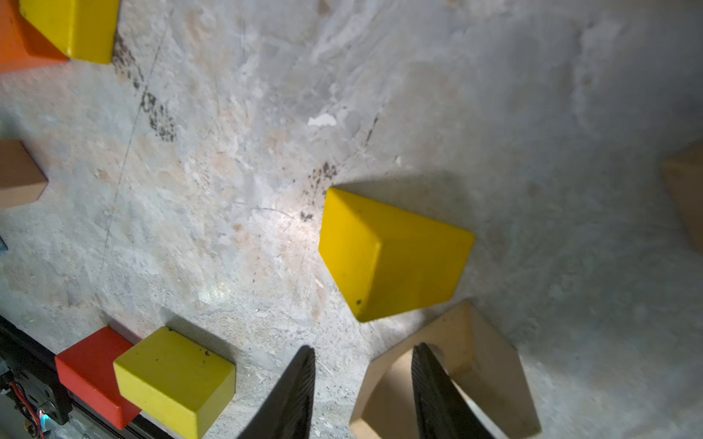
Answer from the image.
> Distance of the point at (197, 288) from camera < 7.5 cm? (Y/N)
N
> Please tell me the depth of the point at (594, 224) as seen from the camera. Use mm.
77 mm from the camera.
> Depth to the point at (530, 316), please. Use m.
About 0.091 m from the camera.
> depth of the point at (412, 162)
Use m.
Around 0.087 m.
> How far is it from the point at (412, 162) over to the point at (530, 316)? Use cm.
Just about 6.9 cm.
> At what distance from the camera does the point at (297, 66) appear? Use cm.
Close to 8.9 cm.
